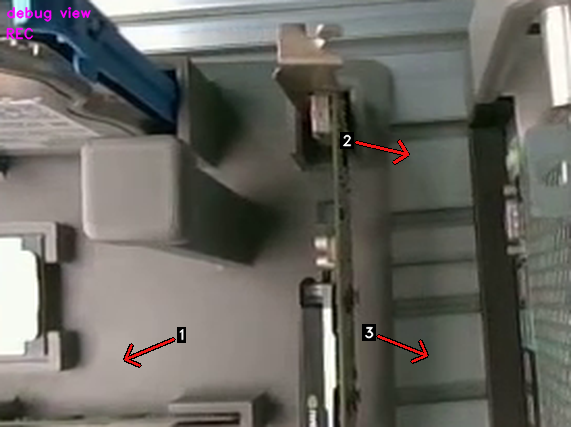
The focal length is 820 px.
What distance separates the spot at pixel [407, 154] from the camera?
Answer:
about 0.373 m
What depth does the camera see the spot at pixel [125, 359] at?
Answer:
about 0.377 m
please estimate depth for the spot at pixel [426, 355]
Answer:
about 0.362 m
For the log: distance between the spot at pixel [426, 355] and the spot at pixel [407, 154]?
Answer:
about 0.092 m
